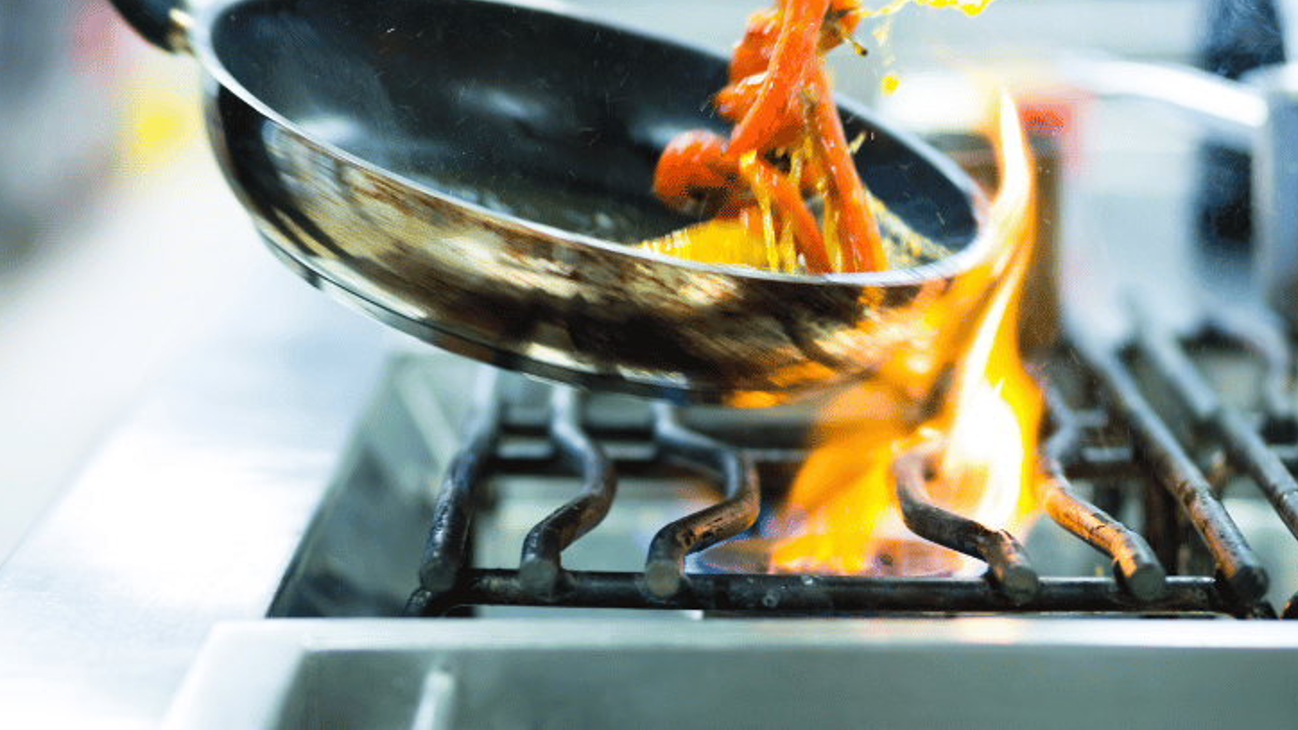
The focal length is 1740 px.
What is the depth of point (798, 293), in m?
0.547
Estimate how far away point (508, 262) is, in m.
0.544
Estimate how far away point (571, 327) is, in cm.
56.0
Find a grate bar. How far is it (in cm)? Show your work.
Position in the image: (823, 592)
Endpoints: (415, 599), (1246, 607)
Size in pixels = √((1246 − 415)² + (607 − 599)²) = 831 px
Actual size ≈ 27.5 cm
Depth = focal length × actual size / size in pixels = 1740 × 27.5 / 831 = 57.6 cm
